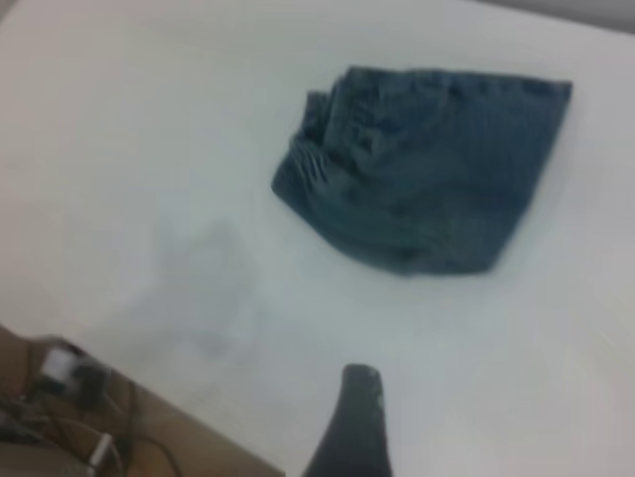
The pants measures 260 millimetres across.
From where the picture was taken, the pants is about 593 millimetres away.
